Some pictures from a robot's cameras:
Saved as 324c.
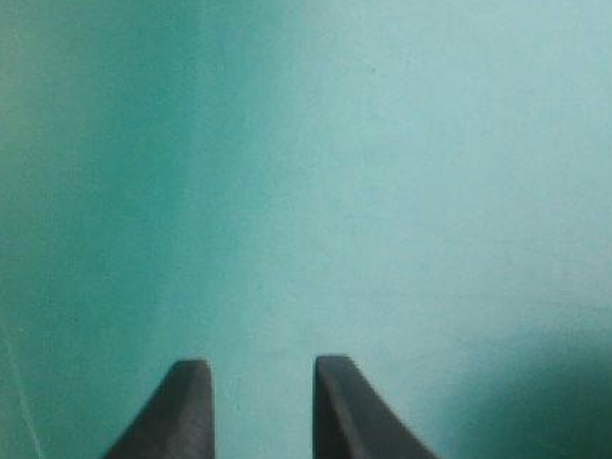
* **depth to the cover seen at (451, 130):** 28.7 cm
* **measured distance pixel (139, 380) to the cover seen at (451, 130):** 15.4 cm
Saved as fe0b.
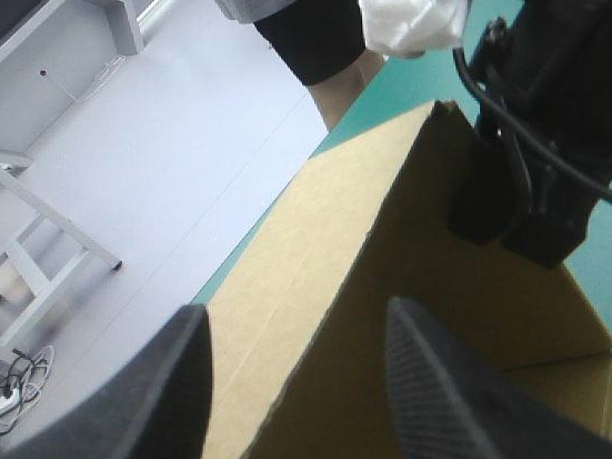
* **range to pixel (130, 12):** 247.6 cm
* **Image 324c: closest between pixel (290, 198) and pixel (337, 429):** pixel (337, 429)
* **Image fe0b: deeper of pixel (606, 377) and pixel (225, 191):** pixel (225, 191)
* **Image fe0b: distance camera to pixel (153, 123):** 228.9 cm
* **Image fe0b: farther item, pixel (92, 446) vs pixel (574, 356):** pixel (574, 356)
